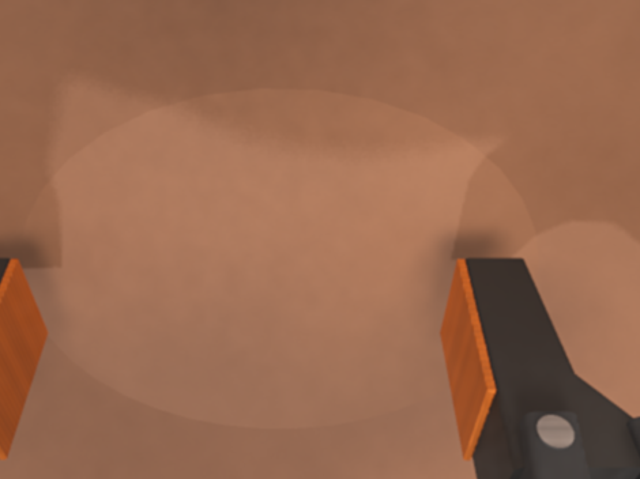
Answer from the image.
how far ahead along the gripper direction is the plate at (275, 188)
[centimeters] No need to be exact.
1
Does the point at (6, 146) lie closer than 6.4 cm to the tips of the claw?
yes
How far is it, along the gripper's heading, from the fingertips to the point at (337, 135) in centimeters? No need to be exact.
1
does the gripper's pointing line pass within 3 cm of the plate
yes
